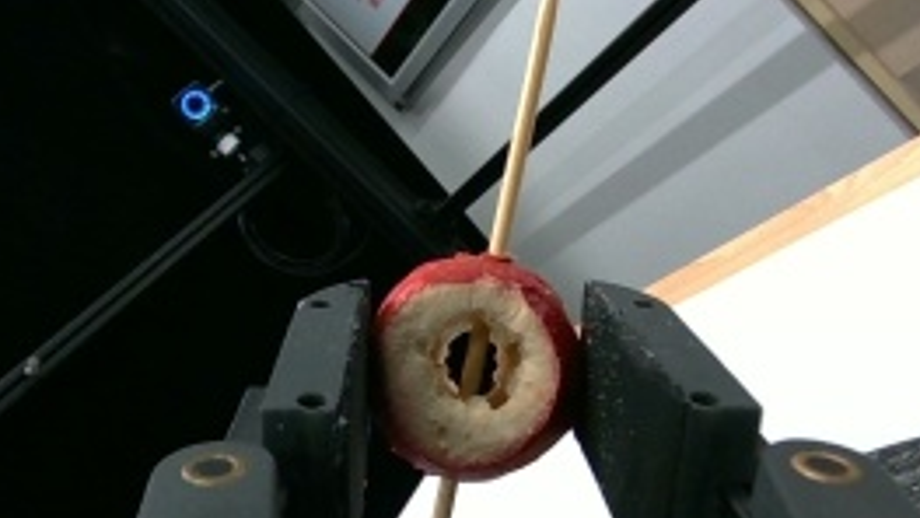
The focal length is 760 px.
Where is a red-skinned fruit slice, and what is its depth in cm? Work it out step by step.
Position in the image: (473, 435)
Opposite edges: (477, 257), (477, 477)
Size in the image = 477 - 257 = 220 px
Physical size ≈ 3.1 cm
Depth = focal length * physical size / size in the image = 760 * 3.1 / 220 = 10.7 cm
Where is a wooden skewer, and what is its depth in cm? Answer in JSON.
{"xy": [477, 341], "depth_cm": 11.5}
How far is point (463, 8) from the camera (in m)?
1.497
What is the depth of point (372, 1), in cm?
159.1
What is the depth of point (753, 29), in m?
1.289
